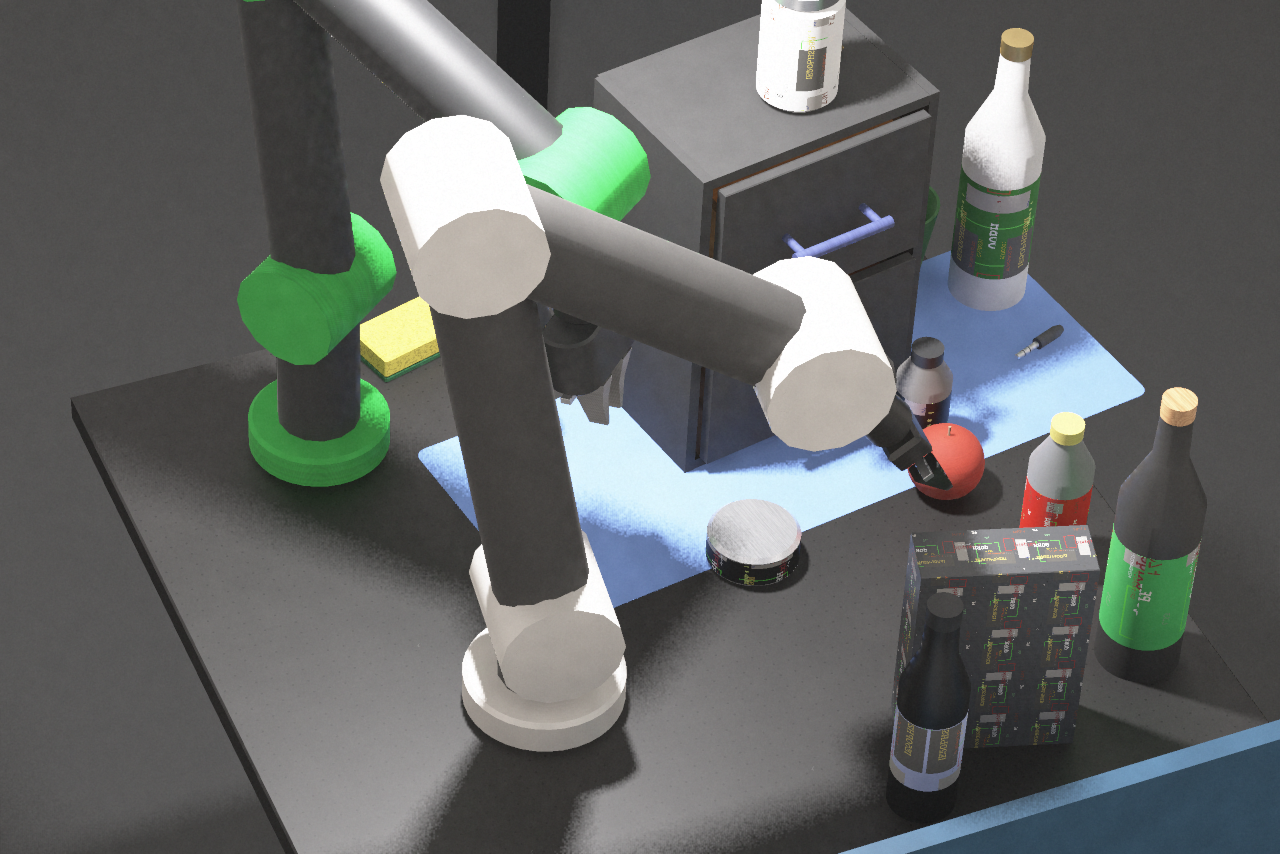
Of pixel (59, 186) and the bottle at (1153, 552), which lies nearer to the camera? -> bottle at (1153, 552)
how far away is pixel (1112, 500) from the camera in this shot
I need it in m. Digits only. -> 5.12
So how far away from us is the sponge at (399, 340) in this picture in m? Digits only. -> 3.92
Which one is closer to the lens, the box at (1009, 624) or pixel (11, 97), in this image? -> box at (1009, 624)
I want to know how far pixel (713, 715) is from the camera. I need it in m. Digits only. -> 3.61
depth check: pixel (152, 835) beyond pixel (463, 847)? -> yes
How far does pixel (383, 303) lie from the point of view of this shot in m? Digits only. -> 5.34
Distance between the bottle at (1153, 552) and the box at (1009, 624) please
I need it in m. Digits only. -> 0.15
